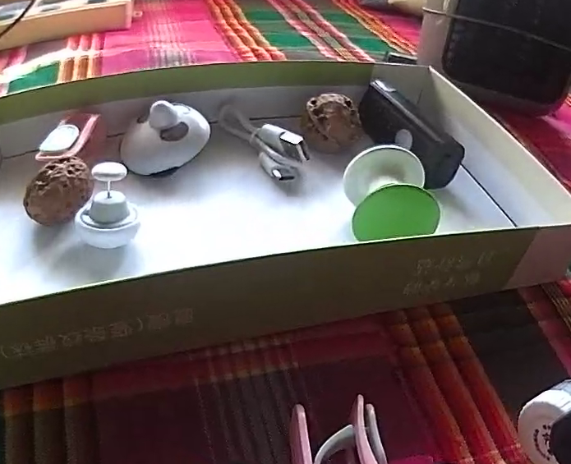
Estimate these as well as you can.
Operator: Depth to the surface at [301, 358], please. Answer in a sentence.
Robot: I'd estimate 157 mm.
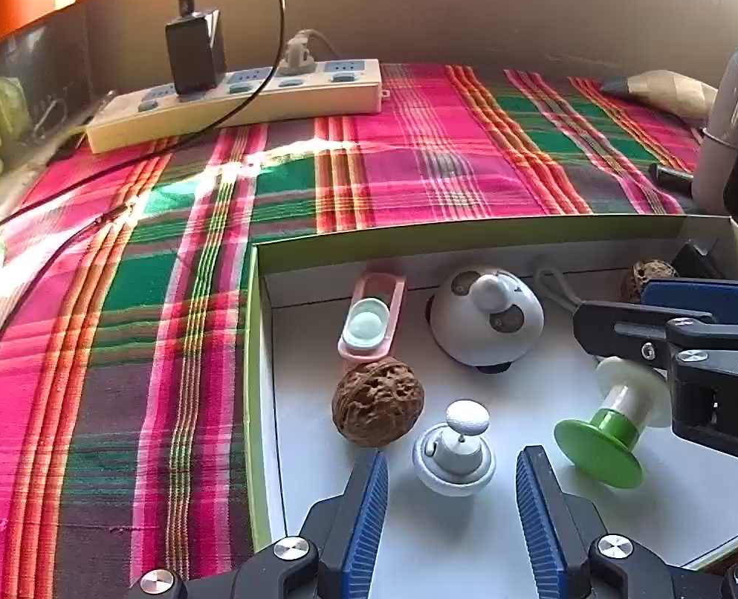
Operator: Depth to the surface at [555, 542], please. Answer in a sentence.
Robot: I'd estimate 72 mm.
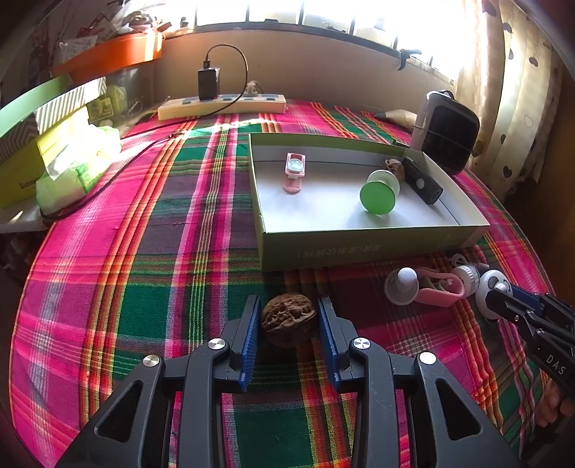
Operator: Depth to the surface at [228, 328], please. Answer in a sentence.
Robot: I'd estimate 89 mm.
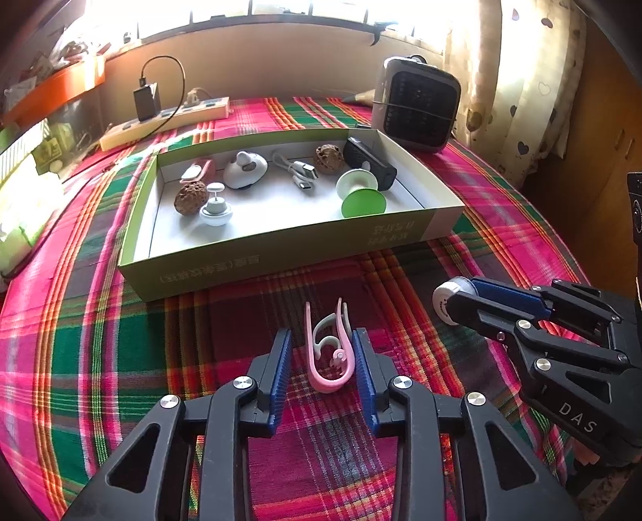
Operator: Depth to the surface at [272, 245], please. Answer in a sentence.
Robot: I'd estimate 130 mm.
